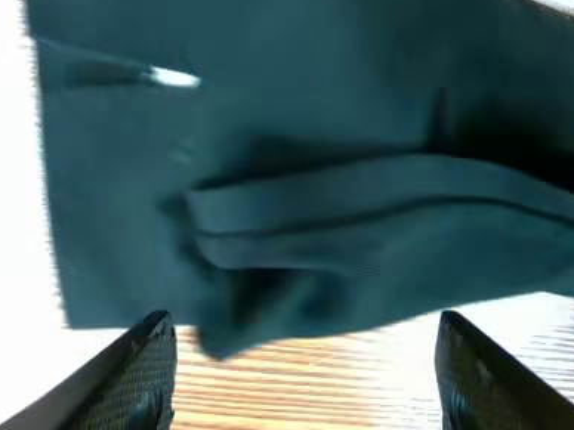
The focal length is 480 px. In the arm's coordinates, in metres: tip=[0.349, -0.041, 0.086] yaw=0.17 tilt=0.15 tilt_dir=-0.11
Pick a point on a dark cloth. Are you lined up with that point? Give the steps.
Dark cloth: at (398, 164)
Where the gripper would land: (273, 138)
Offset right in the image ≈ 0.047 m
Offset up in the image ≈ -0.012 m
Image right, in the arm's axes = (cos(yaw), sin(yaw)) = (cos(0.17), sin(0.17)) = (0.986, 0.169)
Image up, in the arm's axes = (-sin(yaw), cos(yaw)) = (-0.169, 0.986)
Move = offset right × image right + offset up × image up = 0.047 × (0.986, 0.169) + (-0.012) × (-0.169, 0.986) = (0.048, -0.004) m
New position = tip + move = (0.349, -0.041) + (0.048, -0.004) = (0.397, -0.045) m
Distance to move = √(0.048² + (-0.004)²) = 0.048 m
Lined up (within 0.02 m)? 0.048 ≥ 0.02, so no
